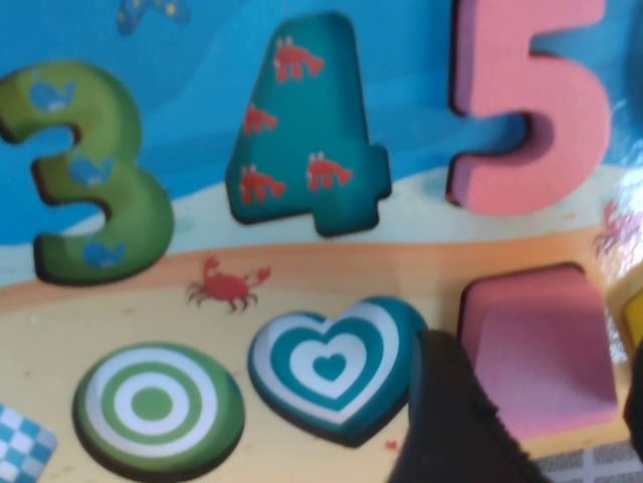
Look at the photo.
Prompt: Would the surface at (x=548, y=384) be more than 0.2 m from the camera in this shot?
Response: No

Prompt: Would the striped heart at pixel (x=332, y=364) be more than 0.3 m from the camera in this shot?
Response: No

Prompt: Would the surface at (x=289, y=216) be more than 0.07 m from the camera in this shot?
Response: Yes

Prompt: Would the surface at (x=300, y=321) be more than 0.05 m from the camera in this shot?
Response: Yes

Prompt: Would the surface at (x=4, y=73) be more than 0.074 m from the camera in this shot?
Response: Yes

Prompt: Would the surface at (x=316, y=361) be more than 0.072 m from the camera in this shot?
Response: Yes

